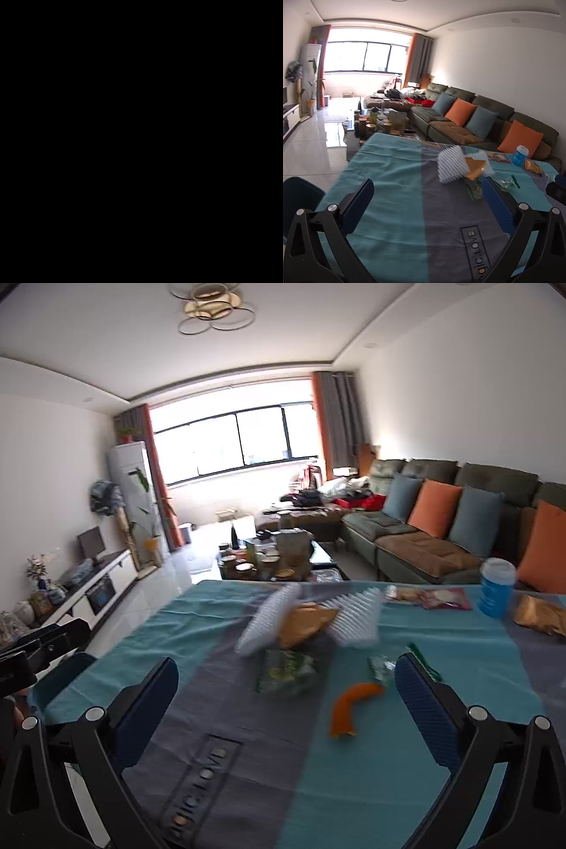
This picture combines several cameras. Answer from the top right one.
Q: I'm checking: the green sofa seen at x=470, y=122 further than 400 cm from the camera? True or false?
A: False
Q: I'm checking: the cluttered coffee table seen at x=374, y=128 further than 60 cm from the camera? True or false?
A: True
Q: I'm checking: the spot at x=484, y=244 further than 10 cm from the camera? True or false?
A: True
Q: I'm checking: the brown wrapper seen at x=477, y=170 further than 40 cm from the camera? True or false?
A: False
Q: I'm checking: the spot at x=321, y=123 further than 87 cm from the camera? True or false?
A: True
